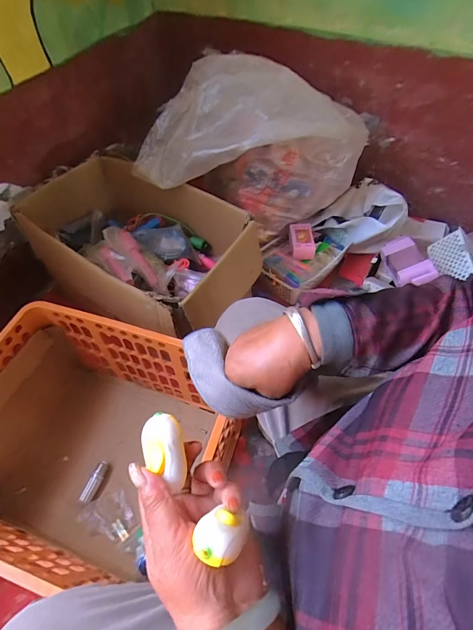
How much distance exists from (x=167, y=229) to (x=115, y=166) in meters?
0.27

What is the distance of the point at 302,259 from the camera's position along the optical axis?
102.7 centimetres

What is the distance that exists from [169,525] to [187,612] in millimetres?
50

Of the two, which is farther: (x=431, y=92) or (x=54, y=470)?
(x=431, y=92)

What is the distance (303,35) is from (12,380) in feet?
3.95

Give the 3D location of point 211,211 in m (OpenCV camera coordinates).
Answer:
(-0.068, -0.283, 0.945)

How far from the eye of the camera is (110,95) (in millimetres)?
1096

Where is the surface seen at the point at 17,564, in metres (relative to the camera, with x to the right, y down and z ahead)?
(-0.295, 0.335, 0.466)

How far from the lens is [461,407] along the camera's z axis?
226 mm

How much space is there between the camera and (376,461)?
238 millimetres

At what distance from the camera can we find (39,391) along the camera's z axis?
0.80 metres

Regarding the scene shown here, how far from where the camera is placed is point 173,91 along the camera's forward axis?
4.090 ft

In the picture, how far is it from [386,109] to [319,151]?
37.2 cm

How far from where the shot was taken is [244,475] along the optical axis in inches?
30.72

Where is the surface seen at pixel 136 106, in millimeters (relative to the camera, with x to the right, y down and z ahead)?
(-345, -719, 1192)

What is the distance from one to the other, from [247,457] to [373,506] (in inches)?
24.57

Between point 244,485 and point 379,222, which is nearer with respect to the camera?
point 244,485

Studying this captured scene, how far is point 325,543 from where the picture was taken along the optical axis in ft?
0.80

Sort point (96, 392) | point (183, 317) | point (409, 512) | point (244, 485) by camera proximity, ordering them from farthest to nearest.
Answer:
point (96, 392) > point (244, 485) > point (183, 317) > point (409, 512)

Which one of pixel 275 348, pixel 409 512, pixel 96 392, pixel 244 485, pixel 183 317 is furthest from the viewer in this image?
pixel 96 392

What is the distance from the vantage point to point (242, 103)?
84.5 centimetres

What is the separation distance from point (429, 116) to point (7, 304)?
52.17 inches

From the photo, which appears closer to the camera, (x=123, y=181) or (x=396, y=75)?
(x=396, y=75)
